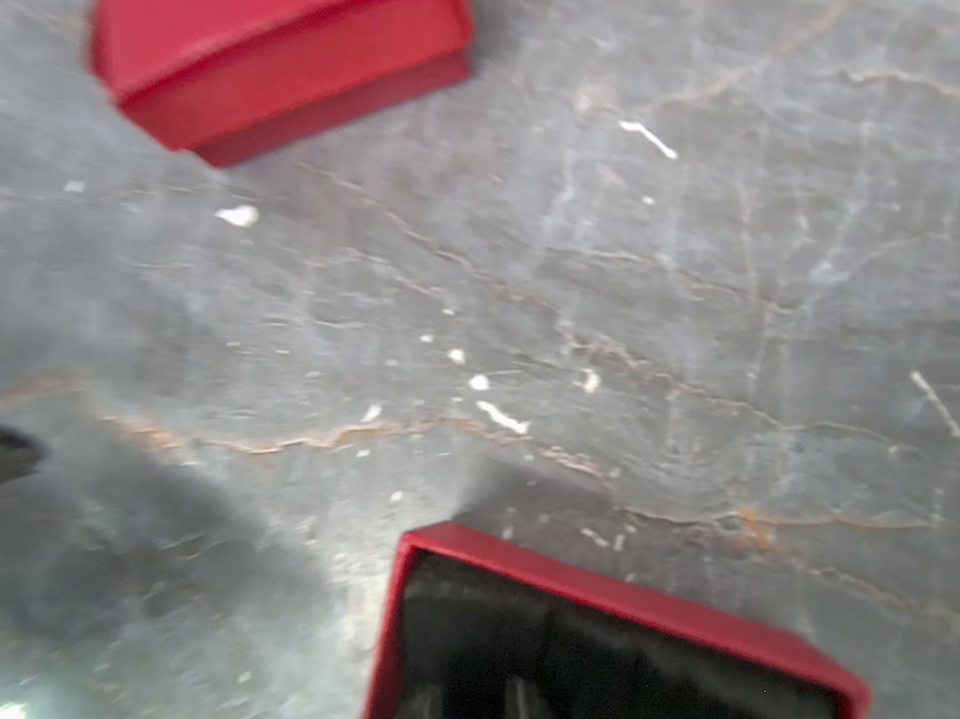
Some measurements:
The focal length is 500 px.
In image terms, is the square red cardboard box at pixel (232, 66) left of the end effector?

Yes

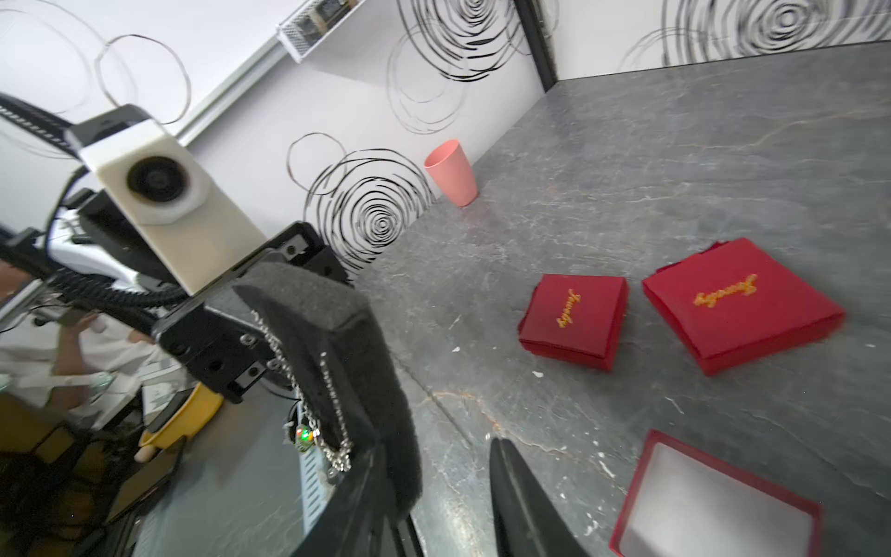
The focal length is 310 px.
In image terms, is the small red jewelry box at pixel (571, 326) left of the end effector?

No

